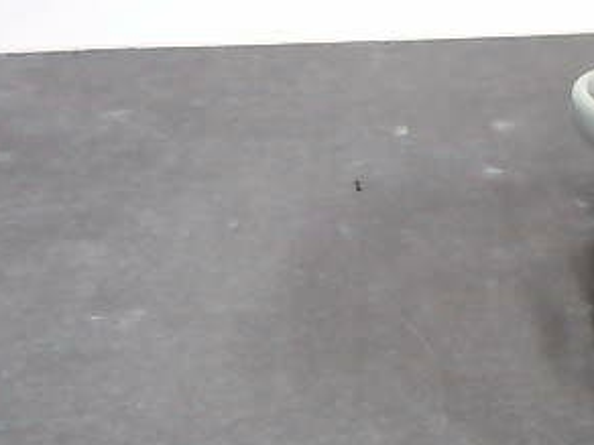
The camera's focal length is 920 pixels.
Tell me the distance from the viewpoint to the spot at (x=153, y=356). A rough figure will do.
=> 39 cm.
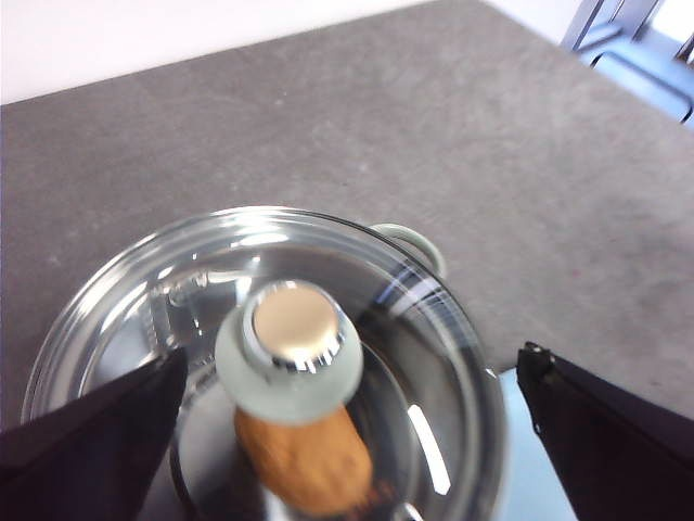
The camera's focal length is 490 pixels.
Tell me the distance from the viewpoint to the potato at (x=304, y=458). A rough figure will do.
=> 28 cm.
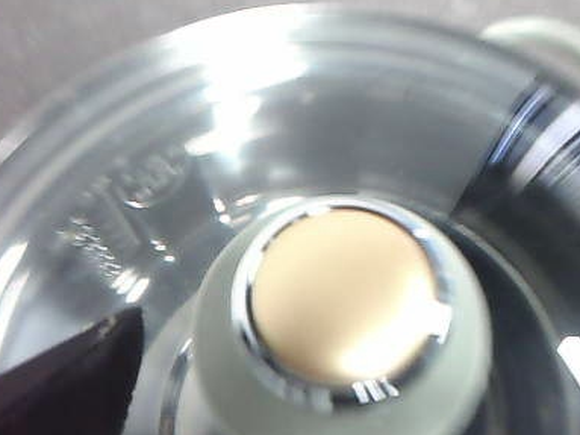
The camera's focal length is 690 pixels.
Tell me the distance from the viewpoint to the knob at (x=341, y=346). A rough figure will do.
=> 15 cm.
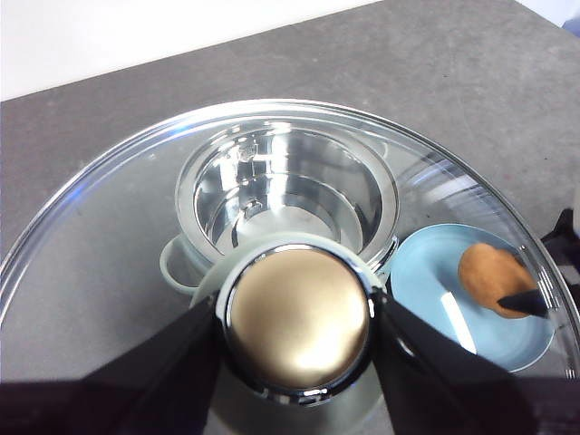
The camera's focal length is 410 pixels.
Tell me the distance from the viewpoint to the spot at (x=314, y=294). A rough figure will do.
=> 11 cm.
